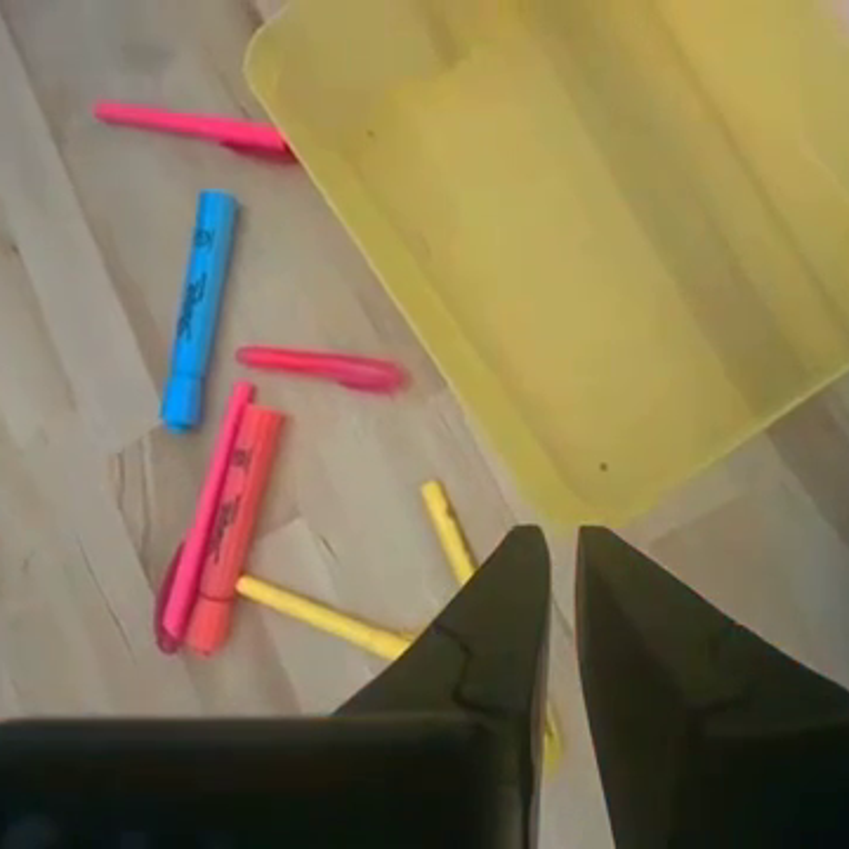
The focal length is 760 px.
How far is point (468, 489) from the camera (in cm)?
34.9
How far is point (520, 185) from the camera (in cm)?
35.5
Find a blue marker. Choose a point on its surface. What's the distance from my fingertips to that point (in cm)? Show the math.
Where the fingertips would meet: at (564, 558), depth ~ 10.9 cm
Blue marker: at (218, 203), depth ~ 37.5 cm
Ahead = object depth - fingertip depth = 37.5 - 10.9 = 26.6 cm
Right of the fingertips ~ -14.5 cm
Down from the fingertips ~ -12.9 cm
Total distance = sqrt(ahead**2 + right**2 + down**2) = sqrt(26.6**2 + (-14.5)**2 + (-12.9)**2) = 32.9 cm
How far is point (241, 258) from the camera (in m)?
0.388
